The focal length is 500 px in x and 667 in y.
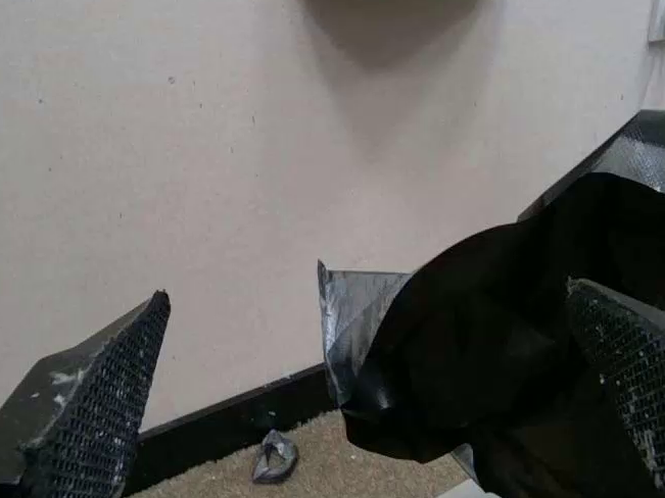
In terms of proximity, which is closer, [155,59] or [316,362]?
[155,59]

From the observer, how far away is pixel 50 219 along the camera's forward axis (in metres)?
0.460

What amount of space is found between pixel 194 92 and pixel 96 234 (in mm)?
141

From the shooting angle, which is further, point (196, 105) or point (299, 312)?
point (299, 312)

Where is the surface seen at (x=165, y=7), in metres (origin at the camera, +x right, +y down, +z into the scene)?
(-0.152, -0.166, 0.455)

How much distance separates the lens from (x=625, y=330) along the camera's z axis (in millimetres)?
102

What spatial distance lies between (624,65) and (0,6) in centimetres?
77.8

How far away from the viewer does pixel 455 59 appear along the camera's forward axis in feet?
1.977

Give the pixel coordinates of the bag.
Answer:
(505, 336)

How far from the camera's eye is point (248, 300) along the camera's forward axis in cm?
56.9

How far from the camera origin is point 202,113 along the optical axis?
0.494m

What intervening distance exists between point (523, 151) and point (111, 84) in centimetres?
52.4

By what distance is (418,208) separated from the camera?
637mm

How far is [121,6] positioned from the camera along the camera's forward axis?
1.444 feet

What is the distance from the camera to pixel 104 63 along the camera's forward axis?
446 millimetres

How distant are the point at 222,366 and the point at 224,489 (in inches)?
4.06

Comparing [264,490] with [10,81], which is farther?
[264,490]

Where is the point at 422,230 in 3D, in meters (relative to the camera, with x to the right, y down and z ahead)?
(0.119, -0.018, 0.651)
